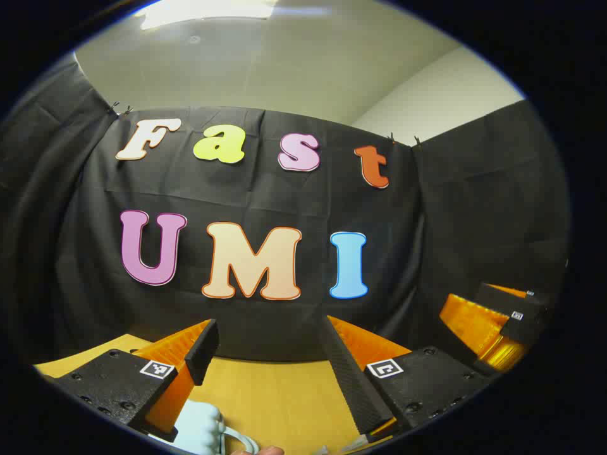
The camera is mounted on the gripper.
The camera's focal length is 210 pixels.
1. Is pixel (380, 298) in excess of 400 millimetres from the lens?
yes
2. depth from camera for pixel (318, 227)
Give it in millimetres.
742 millimetres
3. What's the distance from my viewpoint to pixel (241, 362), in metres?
0.623 metres
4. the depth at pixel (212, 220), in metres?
0.645 metres
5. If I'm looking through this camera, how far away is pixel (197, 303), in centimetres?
59.5 centimetres
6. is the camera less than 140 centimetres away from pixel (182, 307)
yes
